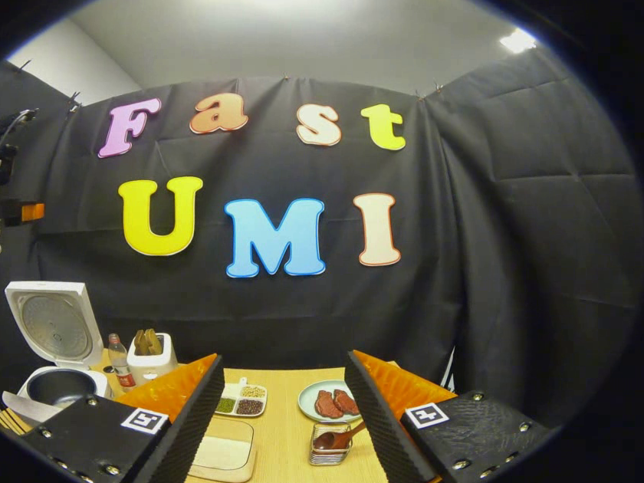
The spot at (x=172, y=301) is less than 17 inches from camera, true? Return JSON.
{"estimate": false}

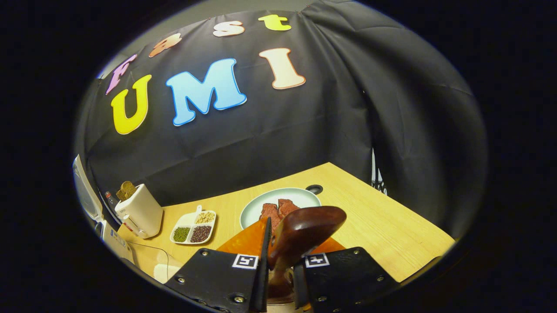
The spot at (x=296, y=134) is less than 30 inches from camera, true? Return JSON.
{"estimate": true}

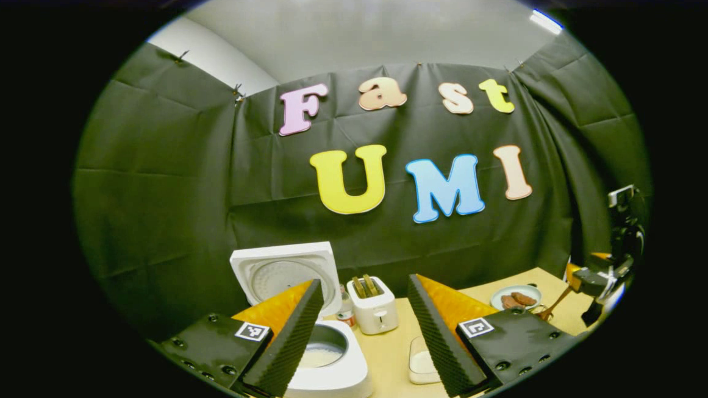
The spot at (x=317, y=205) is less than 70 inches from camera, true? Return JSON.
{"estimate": true}

